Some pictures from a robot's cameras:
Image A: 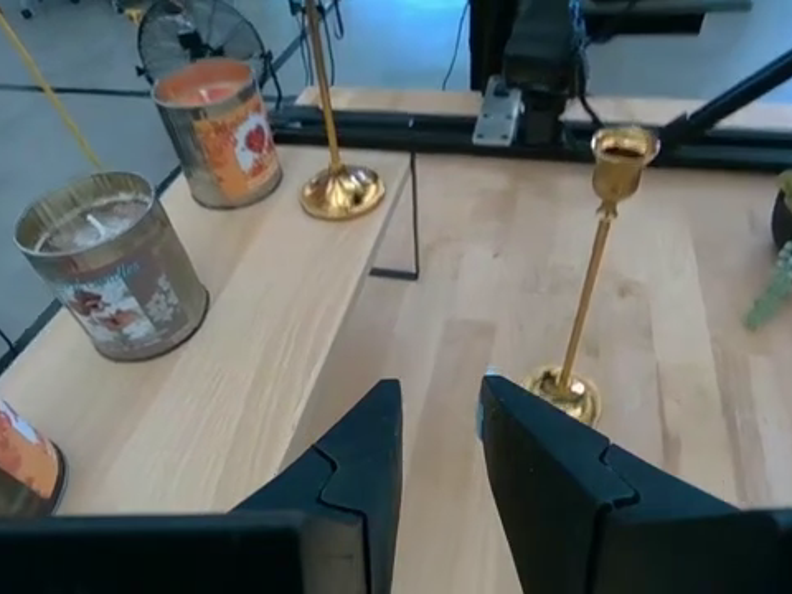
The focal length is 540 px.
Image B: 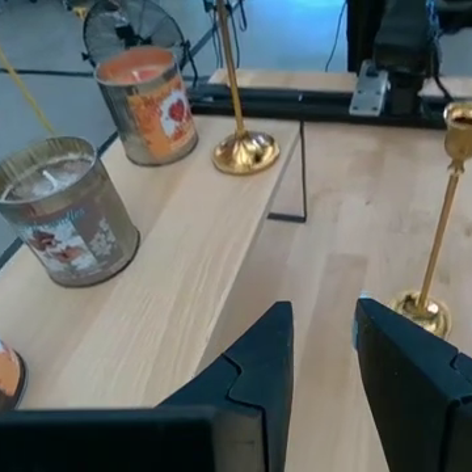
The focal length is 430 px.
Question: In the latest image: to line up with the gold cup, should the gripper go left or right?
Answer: right

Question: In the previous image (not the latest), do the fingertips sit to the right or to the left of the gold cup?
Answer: left

